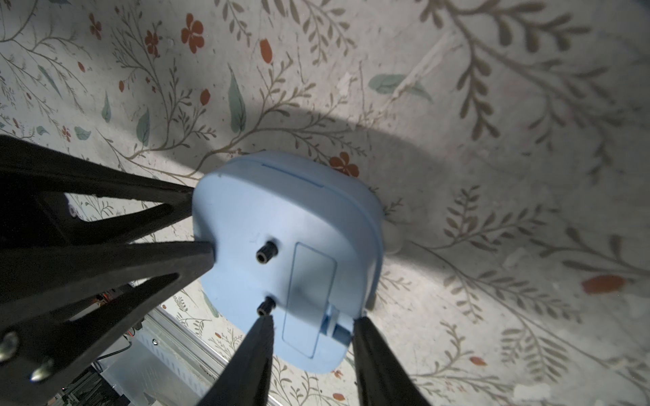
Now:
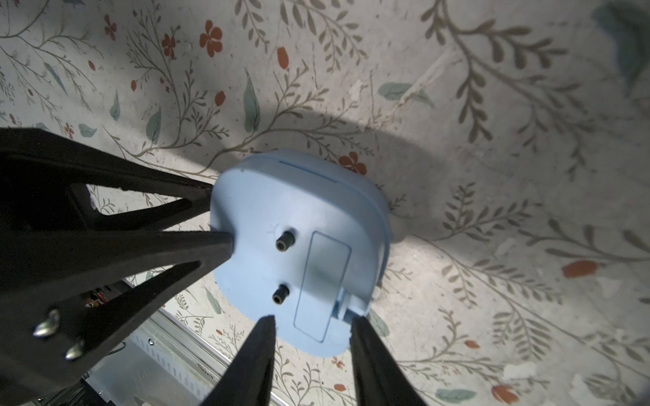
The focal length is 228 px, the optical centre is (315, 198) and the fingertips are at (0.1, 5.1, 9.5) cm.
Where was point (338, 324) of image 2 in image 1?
[327, 341]
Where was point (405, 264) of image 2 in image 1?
[403, 273]
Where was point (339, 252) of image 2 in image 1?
[324, 266]
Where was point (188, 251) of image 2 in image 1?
[162, 264]
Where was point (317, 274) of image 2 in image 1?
[302, 288]
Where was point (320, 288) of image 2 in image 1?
[305, 304]
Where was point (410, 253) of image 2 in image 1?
[409, 261]
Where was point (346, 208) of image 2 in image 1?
[330, 218]
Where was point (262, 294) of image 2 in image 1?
[248, 306]
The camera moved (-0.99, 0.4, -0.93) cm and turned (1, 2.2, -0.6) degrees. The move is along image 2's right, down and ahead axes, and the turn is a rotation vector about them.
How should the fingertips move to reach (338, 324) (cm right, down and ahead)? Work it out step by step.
Match in image 1: (327, 341)
Lens distortion: small
Without the rotation = (327, 341) rotated by (-1, -2.2, 0.6) degrees = (317, 347)
Parallax in y = 347 − 324 = 23 px
Pixels from centre = 347 − 198 = 149 px
Depth = (focal length × move down − pixels from centre × move ahead) ÷ parallax = (228 × 0.4 − 149 × (-0.93)) ÷ 23 = (91.2 − (-138.57)) ÷ 23 = 229.77 ÷ 23 = 10.0 cm
Right of the camera ≈ 1.0 cm
Down from the camera ≈ 5.1 cm
Offset = (right, down, depth) − fingertips = (1.0, 5.1, 10.0) − (0.1, 5.1, 9.5) = (0.9, 0.0, 0.5) cm
Would the fingertips close on that exact spot? yes
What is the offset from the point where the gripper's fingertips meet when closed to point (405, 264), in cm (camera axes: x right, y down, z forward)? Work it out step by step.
Match in image 1: (403, 273)
Lens distortion: small
Without the rotation = (403, 273) rotated by (-1, -2.2, 0.6) degrees = (393, 277)
Parallax in y = 277 − 264 = 13 px
Pixels from centre = 277 − 198 = 79 px
Depth = (focal length × move down − pixels from centre × move ahead) ÷ parallax = (228 × 0.4 − 79 × (-0.93)) ÷ 13 = (91.2 − (-73.47)) ÷ 13 = 164.67 ÷ 13 = 12.7 cm
Right of the camera ≈ 5.1 cm
Down from the camera ≈ 3.4 cm
Offset = (right, down, depth) − fingertips = (5.1, 3.4, 12.7) − (0.1, 5.1, 9.5) = (5.0, -1.7, 3.2) cm
Would the fingertips close on that exact spot? no
